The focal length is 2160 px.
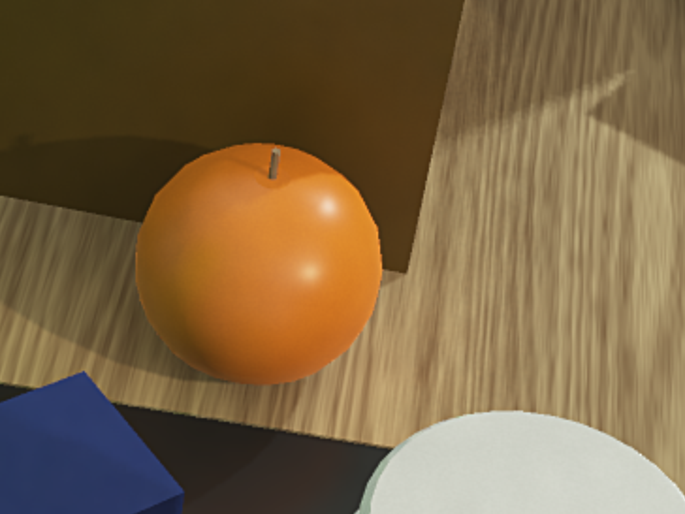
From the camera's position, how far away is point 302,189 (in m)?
0.641

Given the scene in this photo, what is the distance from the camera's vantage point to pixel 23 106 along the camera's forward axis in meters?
0.699

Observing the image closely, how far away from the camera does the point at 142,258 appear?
65.0 centimetres

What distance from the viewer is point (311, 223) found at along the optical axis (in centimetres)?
63.5

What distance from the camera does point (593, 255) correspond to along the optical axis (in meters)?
0.744

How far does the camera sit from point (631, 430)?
68.2cm

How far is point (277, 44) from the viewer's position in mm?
670
